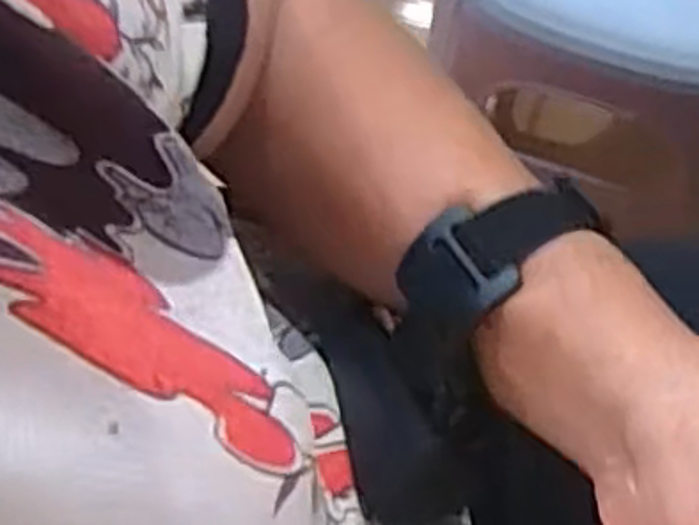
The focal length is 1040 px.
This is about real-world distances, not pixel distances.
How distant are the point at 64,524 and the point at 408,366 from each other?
0.135 m

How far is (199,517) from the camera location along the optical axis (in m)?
0.221

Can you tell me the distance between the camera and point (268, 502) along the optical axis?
239 mm

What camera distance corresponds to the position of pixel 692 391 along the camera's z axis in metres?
0.248

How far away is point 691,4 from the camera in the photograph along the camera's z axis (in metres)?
0.640

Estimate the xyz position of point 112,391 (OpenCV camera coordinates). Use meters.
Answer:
(-0.043, 0.023, 0.209)

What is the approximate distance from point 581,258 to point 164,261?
10.7 cm

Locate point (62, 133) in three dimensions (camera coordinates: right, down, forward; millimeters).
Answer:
(-55, -26, 218)

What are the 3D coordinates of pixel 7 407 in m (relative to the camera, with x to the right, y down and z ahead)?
(-0.056, 0.024, 0.194)

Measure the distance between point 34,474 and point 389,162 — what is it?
0.143 meters

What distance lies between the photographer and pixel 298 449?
253 mm

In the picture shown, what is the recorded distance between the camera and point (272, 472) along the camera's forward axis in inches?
9.52

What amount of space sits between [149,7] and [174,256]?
0.060 metres

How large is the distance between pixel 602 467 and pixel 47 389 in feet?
0.451

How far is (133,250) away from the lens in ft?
0.785

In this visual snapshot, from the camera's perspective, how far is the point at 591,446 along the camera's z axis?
0.875 feet

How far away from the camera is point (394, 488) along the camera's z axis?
31.2 cm
